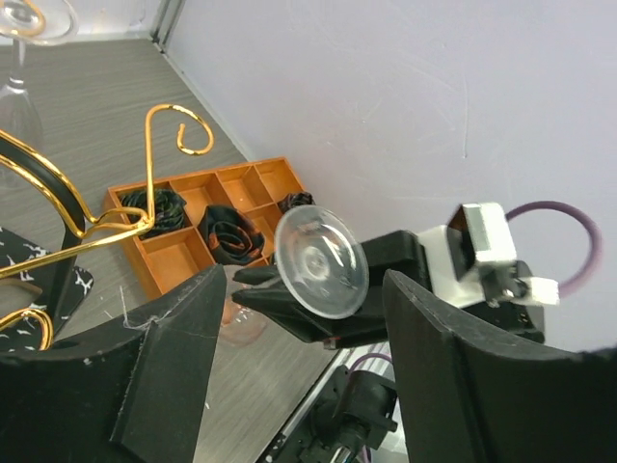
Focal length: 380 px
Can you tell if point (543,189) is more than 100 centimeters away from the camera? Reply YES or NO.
NO
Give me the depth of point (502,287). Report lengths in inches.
Around 8.5 inches
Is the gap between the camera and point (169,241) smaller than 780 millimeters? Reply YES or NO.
YES
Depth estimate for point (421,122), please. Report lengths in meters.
Around 0.607 meters
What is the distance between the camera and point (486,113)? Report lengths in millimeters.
Around 553 millimeters
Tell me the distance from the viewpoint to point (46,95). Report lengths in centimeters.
Around 56.4 centimeters
